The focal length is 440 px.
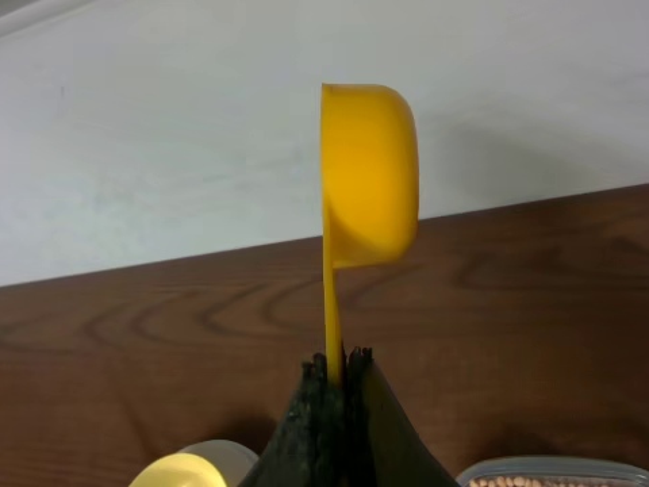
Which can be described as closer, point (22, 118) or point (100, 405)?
point (22, 118)

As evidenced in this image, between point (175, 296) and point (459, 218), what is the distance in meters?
0.400

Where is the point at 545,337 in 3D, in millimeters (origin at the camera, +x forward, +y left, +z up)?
(428, -217, -92)

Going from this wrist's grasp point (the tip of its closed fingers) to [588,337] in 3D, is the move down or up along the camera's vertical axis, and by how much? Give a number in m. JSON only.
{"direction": "down", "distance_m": 0.055}

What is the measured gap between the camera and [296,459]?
6.4 cm

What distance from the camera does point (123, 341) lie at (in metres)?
0.606

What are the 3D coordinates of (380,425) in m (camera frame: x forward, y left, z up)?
(0.068, -0.009, -0.028)

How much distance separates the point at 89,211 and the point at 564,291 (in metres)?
0.581

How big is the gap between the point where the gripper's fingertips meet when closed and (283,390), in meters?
0.416

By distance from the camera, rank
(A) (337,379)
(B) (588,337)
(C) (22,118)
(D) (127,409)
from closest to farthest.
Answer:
(A) (337,379)
(B) (588,337)
(C) (22,118)
(D) (127,409)

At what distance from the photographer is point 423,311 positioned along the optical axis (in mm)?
486

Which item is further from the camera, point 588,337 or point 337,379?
point 588,337

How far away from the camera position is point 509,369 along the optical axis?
1.386 ft

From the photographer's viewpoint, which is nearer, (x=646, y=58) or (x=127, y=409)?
(x=646, y=58)

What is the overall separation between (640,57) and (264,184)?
385mm

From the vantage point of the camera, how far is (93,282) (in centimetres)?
69.8

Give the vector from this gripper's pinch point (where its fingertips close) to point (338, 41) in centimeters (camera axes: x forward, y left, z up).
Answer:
(28.1, -1.2, 20.9)

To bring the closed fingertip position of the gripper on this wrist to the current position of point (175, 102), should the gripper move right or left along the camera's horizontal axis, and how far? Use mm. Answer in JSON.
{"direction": "left", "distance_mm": 149}

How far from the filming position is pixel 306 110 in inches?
17.06

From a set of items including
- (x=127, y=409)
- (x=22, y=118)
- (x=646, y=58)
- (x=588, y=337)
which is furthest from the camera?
(x=127, y=409)

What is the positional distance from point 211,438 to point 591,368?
39.2 centimetres

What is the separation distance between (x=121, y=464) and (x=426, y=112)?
0.512 meters

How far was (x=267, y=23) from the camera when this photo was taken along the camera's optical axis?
36.8 cm

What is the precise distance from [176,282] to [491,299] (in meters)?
0.428

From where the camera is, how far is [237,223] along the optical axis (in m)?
0.586

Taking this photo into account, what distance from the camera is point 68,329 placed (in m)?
0.656

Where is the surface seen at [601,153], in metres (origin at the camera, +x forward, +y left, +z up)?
(0.455, -0.291, 0.095)
